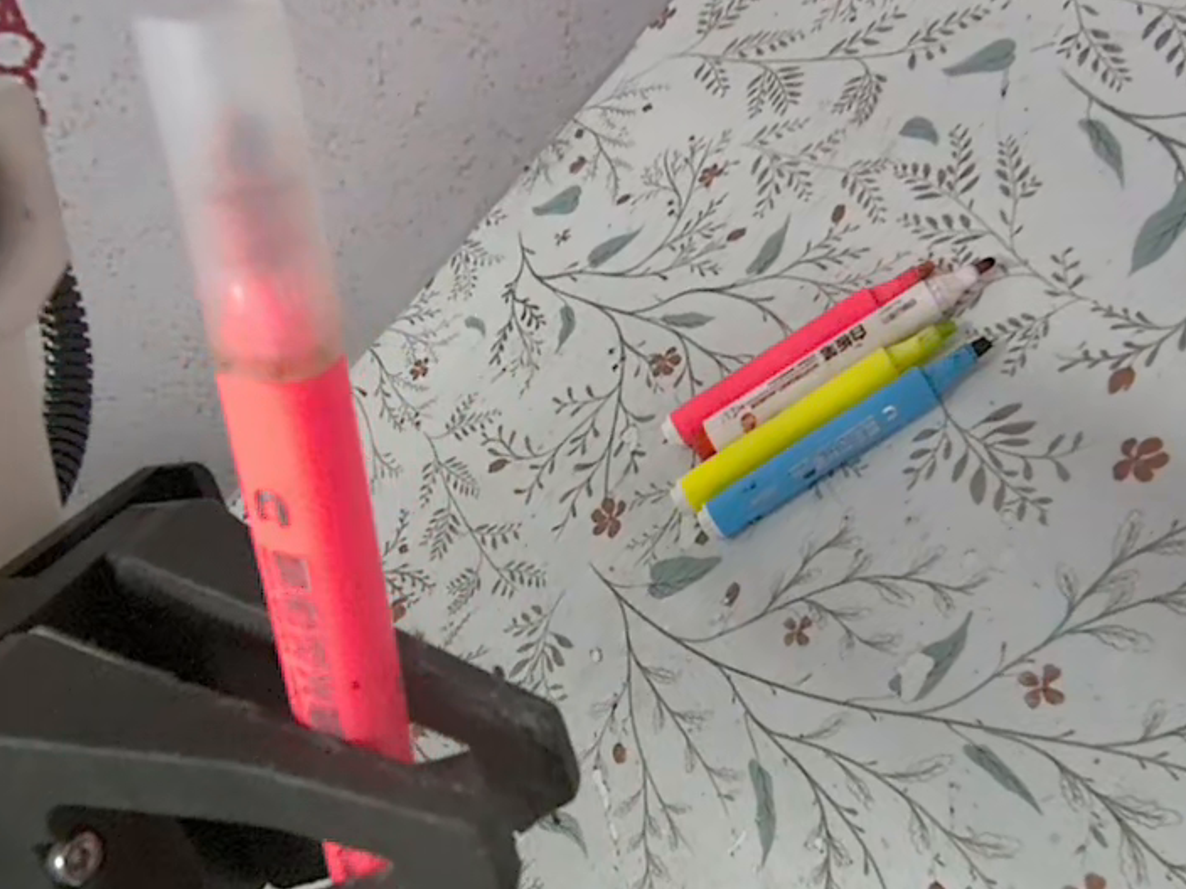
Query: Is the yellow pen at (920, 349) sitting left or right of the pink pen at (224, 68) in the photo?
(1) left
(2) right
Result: (2)
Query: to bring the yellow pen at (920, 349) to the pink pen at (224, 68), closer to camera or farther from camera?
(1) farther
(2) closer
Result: (2)
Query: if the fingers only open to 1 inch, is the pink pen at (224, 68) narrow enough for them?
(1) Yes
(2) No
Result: (1)
